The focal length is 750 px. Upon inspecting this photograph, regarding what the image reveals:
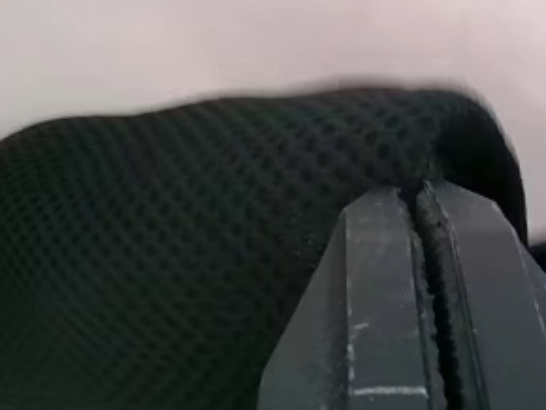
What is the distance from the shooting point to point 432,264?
7.5cm

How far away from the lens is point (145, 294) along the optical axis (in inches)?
5.06

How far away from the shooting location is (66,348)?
0.145m

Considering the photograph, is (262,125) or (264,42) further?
(264,42)

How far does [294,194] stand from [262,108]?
24 millimetres

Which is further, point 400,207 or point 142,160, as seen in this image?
point 142,160

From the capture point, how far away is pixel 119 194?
0.140 m

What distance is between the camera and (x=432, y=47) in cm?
29.5

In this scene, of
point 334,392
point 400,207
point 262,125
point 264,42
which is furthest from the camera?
point 264,42

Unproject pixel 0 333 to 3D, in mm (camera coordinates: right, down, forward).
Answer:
(-54, 26, 157)

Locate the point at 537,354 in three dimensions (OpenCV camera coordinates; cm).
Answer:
(2.3, 1.3, 6.3)

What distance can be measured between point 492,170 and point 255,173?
0.121 feet

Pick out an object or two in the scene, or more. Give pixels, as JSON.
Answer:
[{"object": "black mesh pouch", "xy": [153, 264]}]

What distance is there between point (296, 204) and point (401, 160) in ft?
0.057

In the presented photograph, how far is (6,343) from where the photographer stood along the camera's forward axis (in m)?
0.156

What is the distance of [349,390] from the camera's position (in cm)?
6.0

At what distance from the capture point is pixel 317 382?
0.063 metres
